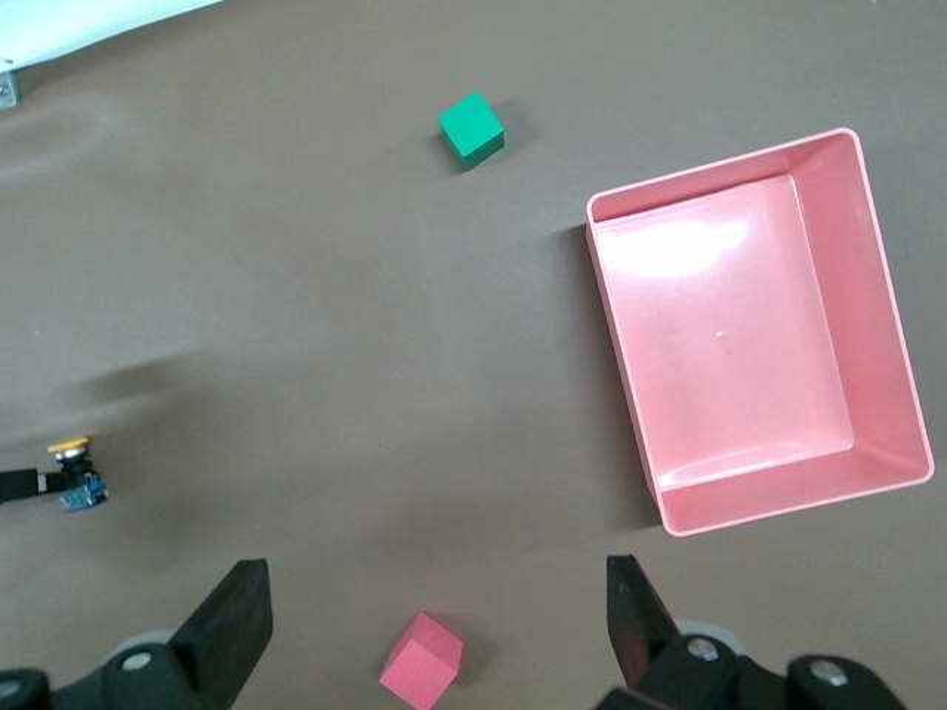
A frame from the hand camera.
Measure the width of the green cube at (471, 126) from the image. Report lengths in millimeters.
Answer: Measured across, the green cube at (471, 126) comes to 51 millimeters.
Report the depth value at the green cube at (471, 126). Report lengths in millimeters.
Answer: The estimated depth of the green cube at (471, 126) from the camera is 570 millimeters.
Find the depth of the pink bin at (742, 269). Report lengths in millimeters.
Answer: The pink bin at (742, 269) is at a depth of 603 millimeters.
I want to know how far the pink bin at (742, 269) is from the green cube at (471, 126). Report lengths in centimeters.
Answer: The pink bin at (742, 269) and the green cube at (471, 126) are 31.9 centimeters apart.
